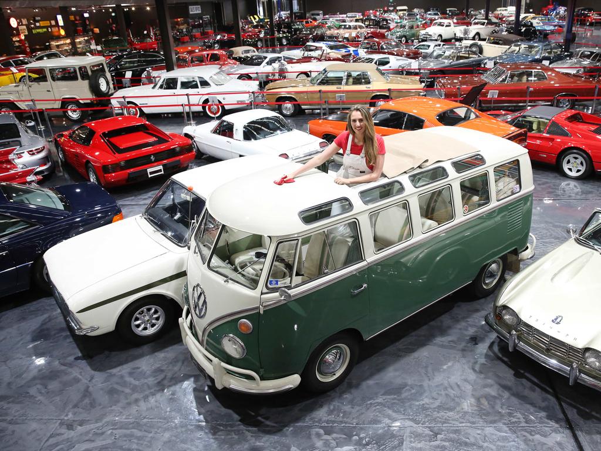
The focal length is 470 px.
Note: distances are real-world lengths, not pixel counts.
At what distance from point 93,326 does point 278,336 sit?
225 centimetres

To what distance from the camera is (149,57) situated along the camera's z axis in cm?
2194

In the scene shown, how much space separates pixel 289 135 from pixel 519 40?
66.8 ft

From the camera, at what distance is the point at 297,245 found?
152 inches

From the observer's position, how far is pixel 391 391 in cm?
459

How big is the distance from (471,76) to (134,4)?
2418 cm

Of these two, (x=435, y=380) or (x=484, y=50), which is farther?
(x=484, y=50)

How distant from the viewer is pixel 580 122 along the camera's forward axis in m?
9.52

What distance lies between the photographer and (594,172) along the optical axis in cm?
920

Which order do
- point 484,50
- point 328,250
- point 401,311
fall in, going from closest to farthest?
point 328,250 < point 401,311 < point 484,50

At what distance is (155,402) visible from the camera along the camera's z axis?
15.2 ft

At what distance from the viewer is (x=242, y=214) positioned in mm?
4012

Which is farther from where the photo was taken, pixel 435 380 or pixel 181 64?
pixel 181 64

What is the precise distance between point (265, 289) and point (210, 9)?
50.8m

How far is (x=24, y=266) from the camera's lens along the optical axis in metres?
6.15

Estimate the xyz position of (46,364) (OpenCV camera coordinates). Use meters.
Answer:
(-2.87, 1.57, 5.25)

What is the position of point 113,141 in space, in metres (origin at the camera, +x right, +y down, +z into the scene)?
(-3.80, -1.70, 9.46)

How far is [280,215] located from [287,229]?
0.15 metres

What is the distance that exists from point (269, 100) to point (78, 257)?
10497 millimetres

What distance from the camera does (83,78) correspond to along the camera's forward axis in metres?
15.4

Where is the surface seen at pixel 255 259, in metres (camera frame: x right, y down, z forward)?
(-0.38, 0.29, 3.99)

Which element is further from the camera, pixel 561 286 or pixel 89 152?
pixel 89 152

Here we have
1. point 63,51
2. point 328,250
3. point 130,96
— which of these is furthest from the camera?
point 63,51
